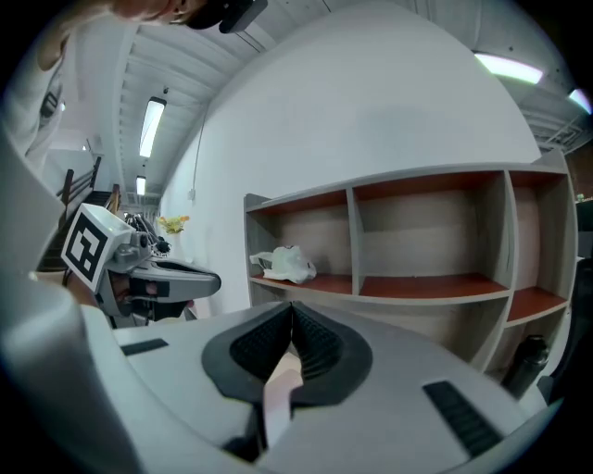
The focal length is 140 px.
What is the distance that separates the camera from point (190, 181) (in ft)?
3.926

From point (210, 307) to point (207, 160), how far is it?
1185 millimetres

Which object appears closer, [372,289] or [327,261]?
[372,289]

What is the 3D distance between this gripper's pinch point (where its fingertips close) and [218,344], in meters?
0.068

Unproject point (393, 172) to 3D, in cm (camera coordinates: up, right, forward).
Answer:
(15.9, 25.2, 30.2)

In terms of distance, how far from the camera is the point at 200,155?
1065 millimetres

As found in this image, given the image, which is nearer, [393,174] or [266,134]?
[393,174]

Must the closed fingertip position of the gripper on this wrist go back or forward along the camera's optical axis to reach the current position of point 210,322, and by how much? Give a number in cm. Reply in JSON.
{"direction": "back", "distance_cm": 4.7}

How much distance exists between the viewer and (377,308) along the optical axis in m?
0.320

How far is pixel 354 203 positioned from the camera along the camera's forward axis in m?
0.250

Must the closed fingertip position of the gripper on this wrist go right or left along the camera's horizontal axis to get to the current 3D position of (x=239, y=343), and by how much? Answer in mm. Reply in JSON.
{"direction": "left", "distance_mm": 19}

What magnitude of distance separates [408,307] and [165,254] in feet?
4.826

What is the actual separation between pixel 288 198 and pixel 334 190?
4.32 inches

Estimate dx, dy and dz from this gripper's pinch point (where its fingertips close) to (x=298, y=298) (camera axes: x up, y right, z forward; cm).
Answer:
(-17.0, 1.8, 35.3)

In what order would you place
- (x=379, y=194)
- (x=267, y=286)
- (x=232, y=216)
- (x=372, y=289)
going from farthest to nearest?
(x=232, y=216)
(x=267, y=286)
(x=379, y=194)
(x=372, y=289)

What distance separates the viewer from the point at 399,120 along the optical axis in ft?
0.902

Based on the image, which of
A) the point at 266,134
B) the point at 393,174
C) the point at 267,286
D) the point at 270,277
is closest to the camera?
the point at 393,174

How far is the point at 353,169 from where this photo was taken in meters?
0.366

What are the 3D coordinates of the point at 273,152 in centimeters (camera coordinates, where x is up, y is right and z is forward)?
(34.7, -9.2, 54.0)

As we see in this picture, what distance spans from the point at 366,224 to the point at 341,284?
0.553 ft

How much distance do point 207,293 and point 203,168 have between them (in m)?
1.248

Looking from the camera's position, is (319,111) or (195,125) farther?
(195,125)

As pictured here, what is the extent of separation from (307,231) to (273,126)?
1.679ft

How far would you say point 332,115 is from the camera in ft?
1.274

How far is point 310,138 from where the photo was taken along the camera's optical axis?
0.440 meters

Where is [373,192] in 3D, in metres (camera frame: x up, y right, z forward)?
(0.090, 0.167, 0.270)

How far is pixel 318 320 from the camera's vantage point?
73 mm
